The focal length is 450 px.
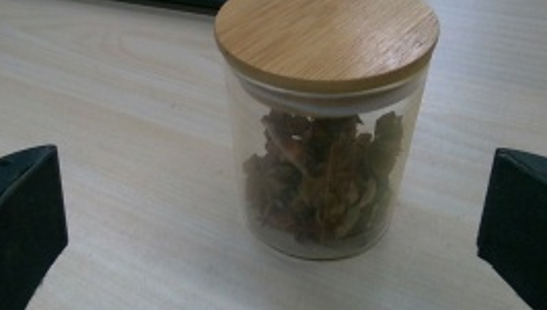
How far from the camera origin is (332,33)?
0.131 meters

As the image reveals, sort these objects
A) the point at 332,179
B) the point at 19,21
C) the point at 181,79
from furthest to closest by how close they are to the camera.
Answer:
the point at 19,21, the point at 181,79, the point at 332,179

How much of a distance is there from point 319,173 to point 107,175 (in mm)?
115

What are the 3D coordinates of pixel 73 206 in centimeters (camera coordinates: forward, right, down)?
(19.6, -9.1, 2.3)

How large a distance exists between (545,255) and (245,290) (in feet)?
0.351

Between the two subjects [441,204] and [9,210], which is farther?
[441,204]

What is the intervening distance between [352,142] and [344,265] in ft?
0.203

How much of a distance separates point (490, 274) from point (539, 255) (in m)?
0.097

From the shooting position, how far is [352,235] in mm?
166

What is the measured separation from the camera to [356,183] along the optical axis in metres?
0.147

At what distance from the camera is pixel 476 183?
204 millimetres

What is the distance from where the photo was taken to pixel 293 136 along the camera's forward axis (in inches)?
5.25

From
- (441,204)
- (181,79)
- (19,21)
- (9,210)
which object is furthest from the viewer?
(19,21)

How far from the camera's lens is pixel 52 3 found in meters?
0.350

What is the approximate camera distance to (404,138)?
0.146 m

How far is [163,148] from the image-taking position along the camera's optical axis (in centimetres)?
22.2

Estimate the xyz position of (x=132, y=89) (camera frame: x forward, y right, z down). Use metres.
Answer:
(0.260, -0.085, -0.039)

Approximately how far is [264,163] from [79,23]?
0.249 meters

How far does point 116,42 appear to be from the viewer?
300 millimetres

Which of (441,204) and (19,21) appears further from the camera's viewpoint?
(19,21)

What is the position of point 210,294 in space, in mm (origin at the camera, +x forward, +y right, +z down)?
(166, -24, 52)
